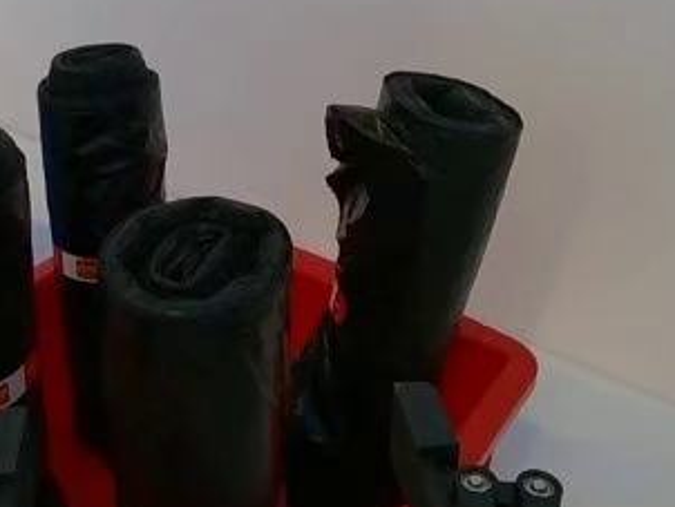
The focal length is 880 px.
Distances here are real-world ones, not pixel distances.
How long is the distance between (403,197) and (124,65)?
3.95 inches

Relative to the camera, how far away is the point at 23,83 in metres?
0.556

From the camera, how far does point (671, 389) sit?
0.412 m

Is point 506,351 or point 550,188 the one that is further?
point 550,188

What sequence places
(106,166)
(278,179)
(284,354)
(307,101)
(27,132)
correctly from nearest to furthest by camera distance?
(284,354) → (106,166) → (307,101) → (278,179) → (27,132)

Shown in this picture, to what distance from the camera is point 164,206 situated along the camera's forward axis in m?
0.204

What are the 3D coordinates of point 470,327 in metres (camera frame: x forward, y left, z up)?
(0.331, -0.046, -0.025)

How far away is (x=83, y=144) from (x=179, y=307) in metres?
0.120

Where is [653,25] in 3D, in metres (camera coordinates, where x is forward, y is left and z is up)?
(0.347, -0.118, 0.087)

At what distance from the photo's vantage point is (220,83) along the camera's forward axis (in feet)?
1.536

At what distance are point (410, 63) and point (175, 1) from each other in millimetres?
139

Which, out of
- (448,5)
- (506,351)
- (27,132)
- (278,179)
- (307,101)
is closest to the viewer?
(506,351)

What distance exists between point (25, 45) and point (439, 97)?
0.365 metres

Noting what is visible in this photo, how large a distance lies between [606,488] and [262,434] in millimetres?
211

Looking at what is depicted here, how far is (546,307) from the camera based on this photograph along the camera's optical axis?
428 millimetres

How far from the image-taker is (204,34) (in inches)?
18.06

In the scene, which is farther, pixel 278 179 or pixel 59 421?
pixel 278 179

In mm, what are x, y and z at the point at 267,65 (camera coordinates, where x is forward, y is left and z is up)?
(447, 36, 97)

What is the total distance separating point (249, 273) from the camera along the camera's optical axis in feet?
0.608

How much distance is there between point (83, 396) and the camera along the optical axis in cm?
33.5

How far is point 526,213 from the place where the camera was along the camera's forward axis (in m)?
0.411

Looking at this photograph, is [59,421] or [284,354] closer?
[284,354]

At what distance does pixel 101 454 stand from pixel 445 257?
0.553ft
